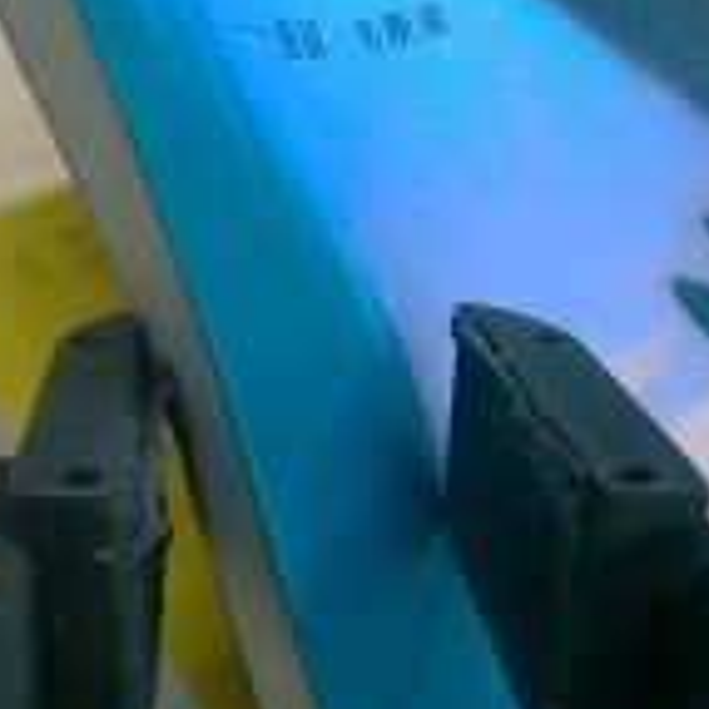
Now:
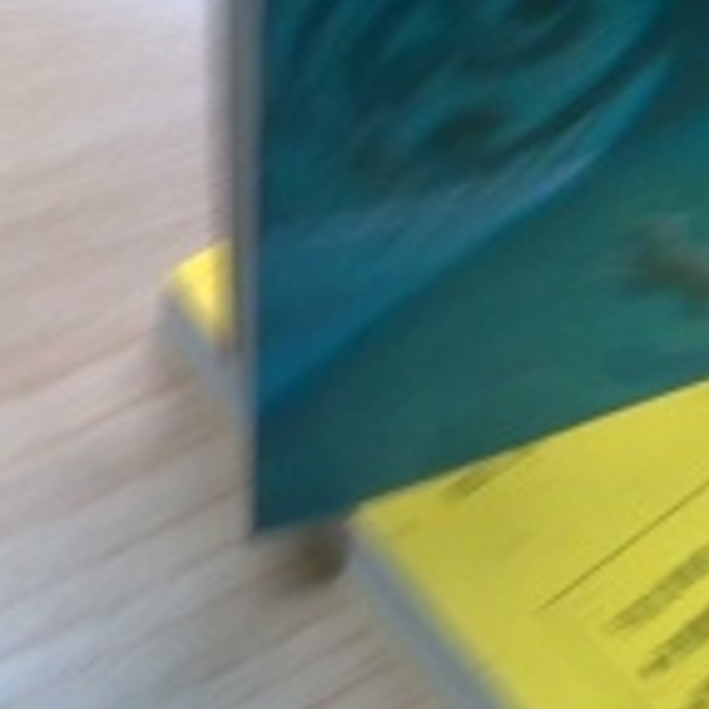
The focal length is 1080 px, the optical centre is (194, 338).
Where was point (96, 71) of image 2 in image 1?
out of view
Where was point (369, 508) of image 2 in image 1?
hidden
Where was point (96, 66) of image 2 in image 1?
out of view
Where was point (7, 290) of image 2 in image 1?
out of view
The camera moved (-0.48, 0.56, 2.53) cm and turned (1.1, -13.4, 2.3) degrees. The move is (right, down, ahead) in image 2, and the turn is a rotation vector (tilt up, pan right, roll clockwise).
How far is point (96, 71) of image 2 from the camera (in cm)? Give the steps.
Match in image 1: out of view, so can't triangulate
Depth ~ 21.0 cm
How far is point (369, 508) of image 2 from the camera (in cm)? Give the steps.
Match in image 1: hidden, so can't triangulate
Depth ~ 14.0 cm
